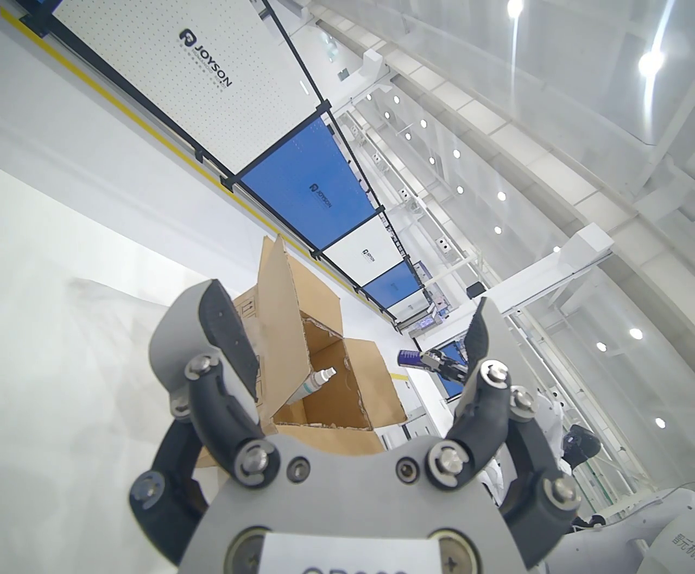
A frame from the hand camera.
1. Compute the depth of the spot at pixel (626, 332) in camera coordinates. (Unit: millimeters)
4689
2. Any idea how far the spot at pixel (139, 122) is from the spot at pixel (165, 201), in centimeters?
72.1
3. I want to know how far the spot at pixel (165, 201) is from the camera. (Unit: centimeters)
154.3
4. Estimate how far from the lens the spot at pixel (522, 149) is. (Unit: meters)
5.024
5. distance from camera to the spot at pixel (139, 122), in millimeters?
1690
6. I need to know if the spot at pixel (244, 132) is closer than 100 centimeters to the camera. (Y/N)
N
